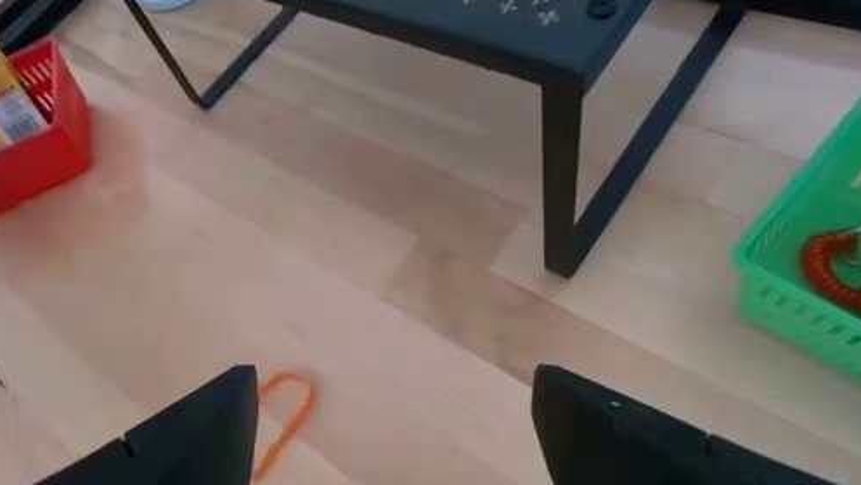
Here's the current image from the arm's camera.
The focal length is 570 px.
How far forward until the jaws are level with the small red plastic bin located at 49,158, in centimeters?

36.1 cm.

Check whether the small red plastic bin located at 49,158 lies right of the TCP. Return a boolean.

False

